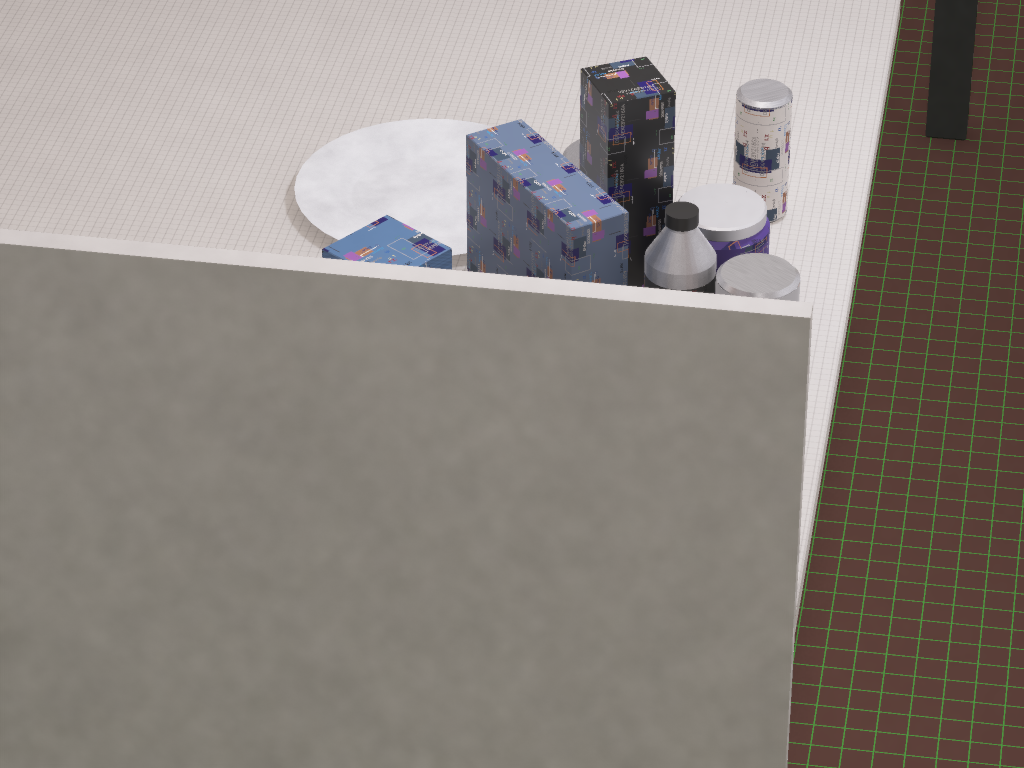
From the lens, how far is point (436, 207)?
3.36 metres

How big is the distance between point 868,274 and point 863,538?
1.833 feet

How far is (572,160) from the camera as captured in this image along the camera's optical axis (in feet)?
11.08

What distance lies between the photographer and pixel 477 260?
3.24 meters

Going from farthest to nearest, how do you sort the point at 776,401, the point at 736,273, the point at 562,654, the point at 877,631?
the point at 877,631, the point at 736,273, the point at 562,654, the point at 776,401

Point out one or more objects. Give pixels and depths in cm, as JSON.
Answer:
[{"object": "can", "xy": [764, 142], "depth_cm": 328.9}]

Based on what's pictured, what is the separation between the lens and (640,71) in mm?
3171

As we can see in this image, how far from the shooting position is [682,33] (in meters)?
3.66

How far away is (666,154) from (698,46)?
48.3 centimetres

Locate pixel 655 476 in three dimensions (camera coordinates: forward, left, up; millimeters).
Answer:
(2600, -107, -69)

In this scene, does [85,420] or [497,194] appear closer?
[85,420]

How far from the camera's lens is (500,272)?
3.20m

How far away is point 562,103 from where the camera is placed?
139.27 inches

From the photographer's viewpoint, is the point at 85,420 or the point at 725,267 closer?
the point at 85,420

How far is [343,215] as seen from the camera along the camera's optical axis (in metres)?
3.34

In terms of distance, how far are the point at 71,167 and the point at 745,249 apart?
708mm

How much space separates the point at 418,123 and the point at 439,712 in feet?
2.89

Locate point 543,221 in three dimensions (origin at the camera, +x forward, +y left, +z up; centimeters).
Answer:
(308.9, -2.8, 14.4)
